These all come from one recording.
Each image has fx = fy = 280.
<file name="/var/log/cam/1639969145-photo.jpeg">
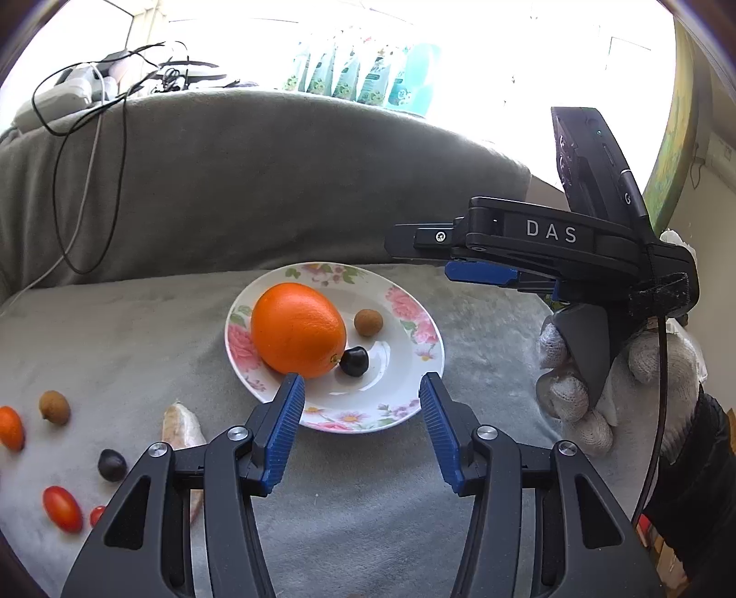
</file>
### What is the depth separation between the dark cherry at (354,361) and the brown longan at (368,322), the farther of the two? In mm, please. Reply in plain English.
That's about 34 mm.

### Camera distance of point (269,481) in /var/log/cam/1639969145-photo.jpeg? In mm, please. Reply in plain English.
I'd say 66 mm.

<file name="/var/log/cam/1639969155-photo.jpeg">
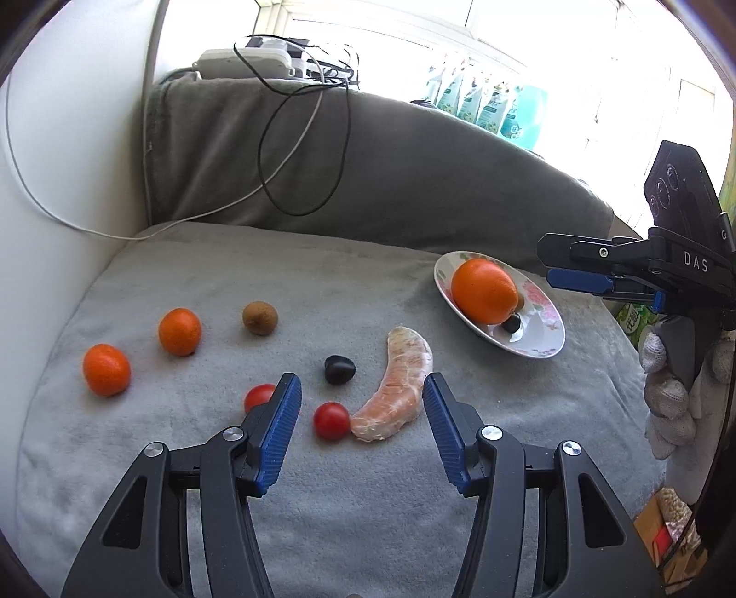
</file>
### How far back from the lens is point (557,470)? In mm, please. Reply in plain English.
Depth: 53 mm.

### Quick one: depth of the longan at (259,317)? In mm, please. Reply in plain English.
Its depth is about 211 mm.

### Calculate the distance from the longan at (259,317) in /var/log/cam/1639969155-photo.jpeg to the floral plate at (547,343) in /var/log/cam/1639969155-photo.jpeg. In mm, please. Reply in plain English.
My estimate is 295 mm.

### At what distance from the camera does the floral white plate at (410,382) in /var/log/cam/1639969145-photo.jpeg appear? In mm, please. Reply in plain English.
215 mm or so.

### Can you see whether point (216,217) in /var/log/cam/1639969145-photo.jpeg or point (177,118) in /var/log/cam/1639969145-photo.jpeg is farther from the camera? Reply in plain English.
Point (216,217) in /var/log/cam/1639969145-photo.jpeg is the more distant one.

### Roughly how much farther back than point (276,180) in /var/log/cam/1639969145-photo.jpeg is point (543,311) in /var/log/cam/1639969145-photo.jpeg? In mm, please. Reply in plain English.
Point (543,311) in /var/log/cam/1639969145-photo.jpeg sits 121 mm further back.

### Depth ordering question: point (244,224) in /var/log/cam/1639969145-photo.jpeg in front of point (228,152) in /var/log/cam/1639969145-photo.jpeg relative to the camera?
no

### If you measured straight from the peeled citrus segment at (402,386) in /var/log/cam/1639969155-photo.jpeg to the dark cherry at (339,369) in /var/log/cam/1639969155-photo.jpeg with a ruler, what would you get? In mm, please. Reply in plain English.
Somewhere around 48 mm.

